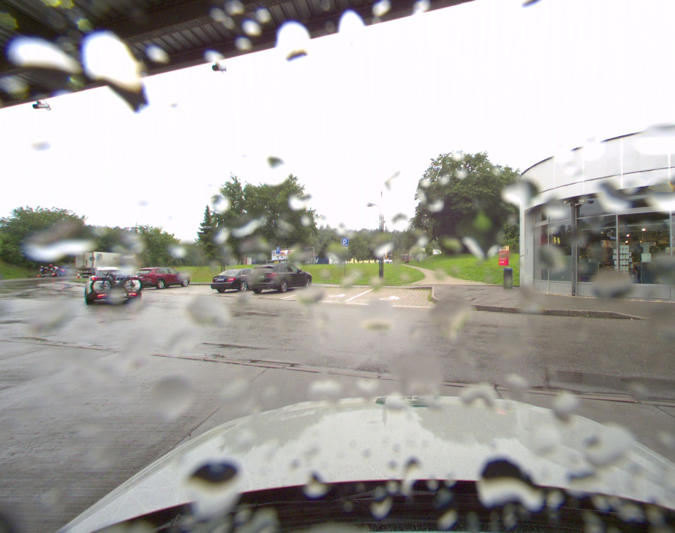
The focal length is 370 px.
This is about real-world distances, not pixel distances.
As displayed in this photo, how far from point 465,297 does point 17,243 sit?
69680mm

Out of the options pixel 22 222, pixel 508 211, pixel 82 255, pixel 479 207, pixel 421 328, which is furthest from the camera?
pixel 82 255

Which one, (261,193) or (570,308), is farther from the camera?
(261,193)

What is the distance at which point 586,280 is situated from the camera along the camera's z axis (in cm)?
1250

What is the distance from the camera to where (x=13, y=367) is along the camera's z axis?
6439mm

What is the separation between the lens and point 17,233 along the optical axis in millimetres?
63835

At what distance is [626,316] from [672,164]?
548 cm

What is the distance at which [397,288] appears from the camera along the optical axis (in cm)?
1968

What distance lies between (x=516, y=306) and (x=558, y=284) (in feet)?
16.4

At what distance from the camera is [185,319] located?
11288 mm

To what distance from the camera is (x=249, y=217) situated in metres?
55.8

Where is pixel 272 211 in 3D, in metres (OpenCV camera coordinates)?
(-9.04, -7.98, 55.44)

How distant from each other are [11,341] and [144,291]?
797 centimetres

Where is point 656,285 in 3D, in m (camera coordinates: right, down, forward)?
(10.26, 0.64, 10.23)

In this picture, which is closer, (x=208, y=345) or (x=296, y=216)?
(x=208, y=345)

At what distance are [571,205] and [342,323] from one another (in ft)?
32.4

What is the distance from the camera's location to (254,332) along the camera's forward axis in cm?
881

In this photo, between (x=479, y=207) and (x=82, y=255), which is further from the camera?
(x=82, y=255)

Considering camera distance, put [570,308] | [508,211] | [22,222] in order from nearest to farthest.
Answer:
1. [570,308]
2. [508,211]
3. [22,222]

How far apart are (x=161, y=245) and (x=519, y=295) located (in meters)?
78.0

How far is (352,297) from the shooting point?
16.5 m

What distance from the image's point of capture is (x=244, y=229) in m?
59.6

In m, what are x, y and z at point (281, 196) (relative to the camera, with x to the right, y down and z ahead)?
(-7.25, -9.48, 52.19)
